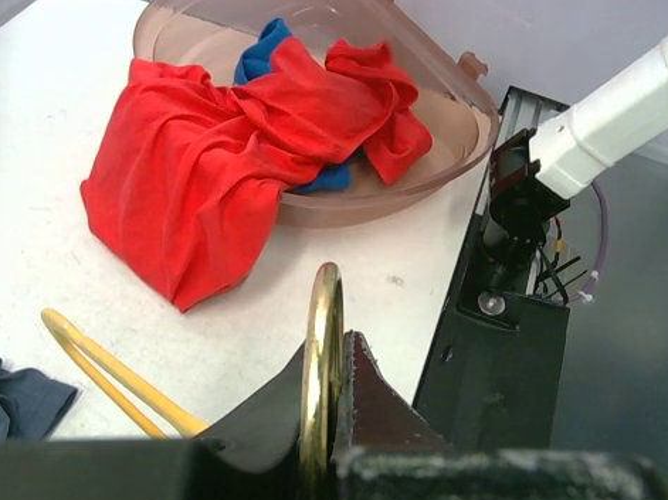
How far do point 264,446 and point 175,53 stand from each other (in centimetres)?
72.5

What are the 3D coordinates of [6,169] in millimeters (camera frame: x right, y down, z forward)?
(-379, -93, 662)

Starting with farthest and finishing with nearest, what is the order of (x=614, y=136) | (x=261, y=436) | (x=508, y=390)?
(x=508, y=390)
(x=614, y=136)
(x=261, y=436)

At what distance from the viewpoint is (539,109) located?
0.81 meters

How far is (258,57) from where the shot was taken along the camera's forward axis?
716 mm

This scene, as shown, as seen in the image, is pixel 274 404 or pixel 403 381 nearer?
pixel 274 404

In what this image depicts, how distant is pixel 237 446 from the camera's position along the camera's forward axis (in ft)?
0.23

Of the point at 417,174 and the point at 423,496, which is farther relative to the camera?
the point at 417,174

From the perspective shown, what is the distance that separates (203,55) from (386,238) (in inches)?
14.23

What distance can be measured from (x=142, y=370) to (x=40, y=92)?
430 mm

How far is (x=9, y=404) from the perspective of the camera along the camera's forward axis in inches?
19.06

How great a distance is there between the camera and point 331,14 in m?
0.80

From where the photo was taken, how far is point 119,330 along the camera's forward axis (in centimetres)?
55.2

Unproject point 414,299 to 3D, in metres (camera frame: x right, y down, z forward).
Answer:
(0.088, 0.054, 0.602)

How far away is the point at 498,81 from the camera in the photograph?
32.85 inches

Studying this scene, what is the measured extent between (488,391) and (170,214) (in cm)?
35.1

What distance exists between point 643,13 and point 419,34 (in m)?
0.28

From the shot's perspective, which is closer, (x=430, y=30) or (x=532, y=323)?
(x=532, y=323)

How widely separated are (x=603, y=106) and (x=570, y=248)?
0.25 m

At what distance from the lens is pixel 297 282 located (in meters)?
0.60

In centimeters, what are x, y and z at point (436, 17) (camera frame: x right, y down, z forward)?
(14.5, -32.9, 79.7)

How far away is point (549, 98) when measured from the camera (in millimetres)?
826

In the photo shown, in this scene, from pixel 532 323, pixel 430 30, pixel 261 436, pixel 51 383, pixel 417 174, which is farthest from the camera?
pixel 430 30
